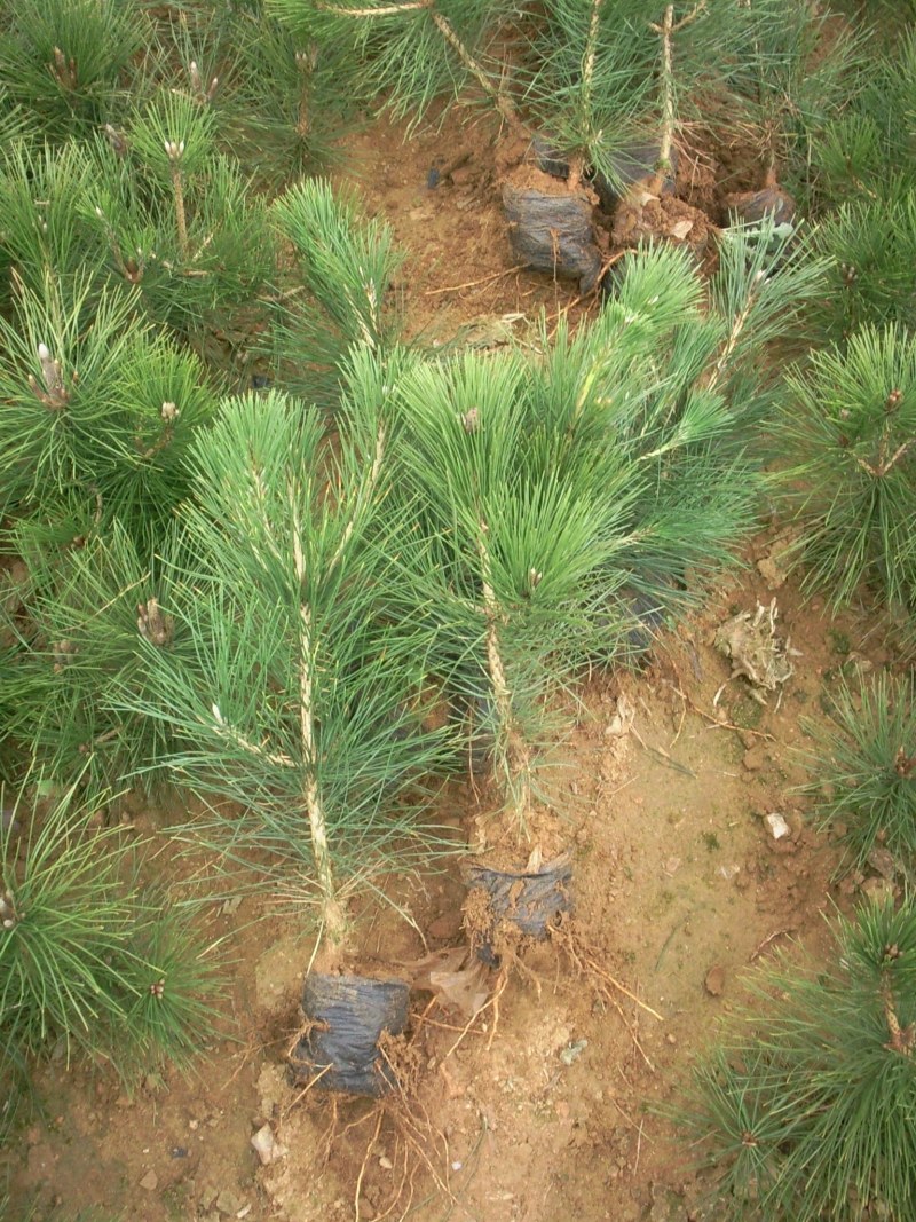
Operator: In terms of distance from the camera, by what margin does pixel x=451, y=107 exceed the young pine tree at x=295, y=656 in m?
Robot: 0.5
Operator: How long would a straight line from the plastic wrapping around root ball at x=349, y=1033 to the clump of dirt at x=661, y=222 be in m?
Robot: 0.8
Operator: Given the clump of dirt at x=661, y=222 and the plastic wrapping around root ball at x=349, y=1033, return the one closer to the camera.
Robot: plastic wrapping around root ball
